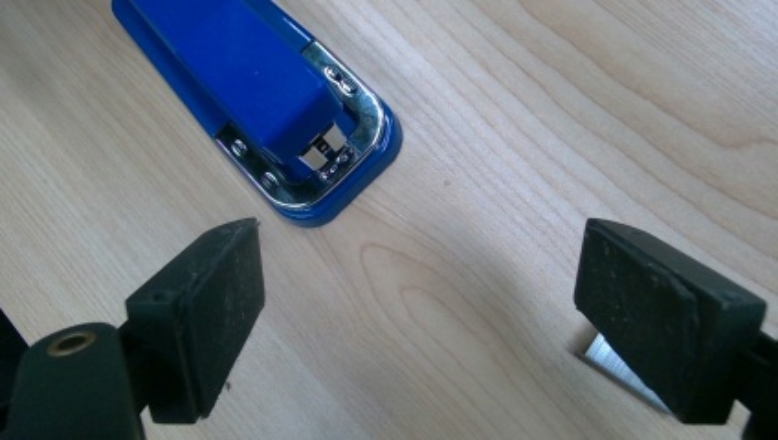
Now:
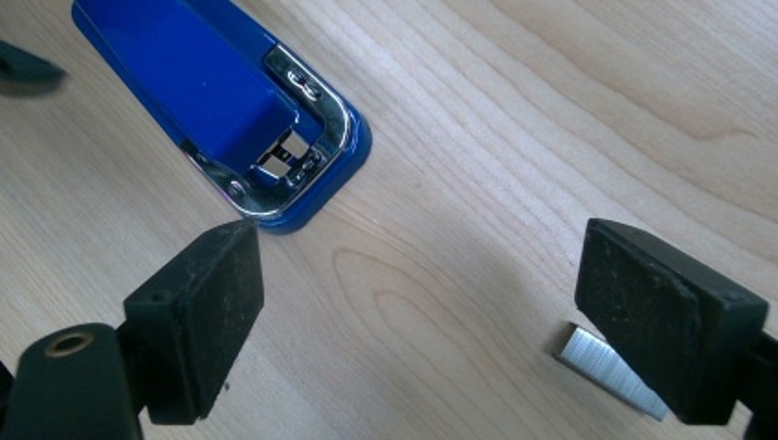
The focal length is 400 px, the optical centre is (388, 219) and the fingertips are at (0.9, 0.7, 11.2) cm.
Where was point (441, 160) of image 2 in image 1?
[470, 159]
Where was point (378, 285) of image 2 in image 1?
[405, 280]
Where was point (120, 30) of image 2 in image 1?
[172, 21]
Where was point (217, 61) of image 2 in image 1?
[269, 51]
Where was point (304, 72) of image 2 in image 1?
[340, 68]
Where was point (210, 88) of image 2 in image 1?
[261, 77]
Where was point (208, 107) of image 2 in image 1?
[259, 95]
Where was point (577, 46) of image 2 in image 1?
[606, 53]
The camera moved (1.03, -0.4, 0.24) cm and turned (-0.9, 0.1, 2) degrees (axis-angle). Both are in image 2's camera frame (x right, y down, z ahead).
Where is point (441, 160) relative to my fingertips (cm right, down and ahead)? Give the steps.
In image 1: (470, 159)
Lens distortion: small
Without the rotation = (470, 159) rotated by (0.9, -0.1, -2) degrees = (467, 150)
Disparity in x = 467 - 441 = 26 px
Pixels from centre = 467 - 388 = 79 px
Depth = (focal length * move right - pixels from centre * move ahead) / disparity = (400 * 1.03 - 79 * 0.24) / 26 = (412 - 18.96) / 26 = 393.04 / 26 = 15.1 cm
Right of the camera = (x - centre x) * depth / focal length = (441 - 388) * 15.1 / 400 = 2.0 cm
Down from the camera = (y - centre y) * depth / focal length = (160 - 219) * 15.1 / 400 = -2.2 cm
Offset = (right, down, depth) - fingertips = (2.0, -2.2, 15.1) - (0.9, 0.7, 11.2) = (1.1, -2.9, 3.9) cm
Between the fingers? no
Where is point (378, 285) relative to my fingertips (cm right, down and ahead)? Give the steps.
In image 1: (405, 280)
Lens distortion: small
Without the rotation = (405, 280) rotated by (0.9, -0.1, -2) degrees = (406, 273)
Disparity in x = 406 - 378 = 28 px
Pixels from centre = 406 - 388 = 18 px
Depth = (focal length * move right - pixels from centre * move ahead) / disparity = (400 * 1.03 - 18 * 0.24) / 28 = (412 - 4.32) / 28 = 407.68 / 28 = 14.6 cm
Right of the camera = (x - centre x) * depth / focal length = (378 - 388) * 14.6 / 400 = -0.4 cm
Down from the camera = (y - centre y) * depth / focal length = (285 - 219) * 14.6 / 400 = 2.4 cm
Offset = (right, down, depth) - fingertips = (-0.4, 2.4, 14.6) - (0.9, 0.7, 11.2) = (-1.3, 1.7, 3.4) cm
Between the fingers? no
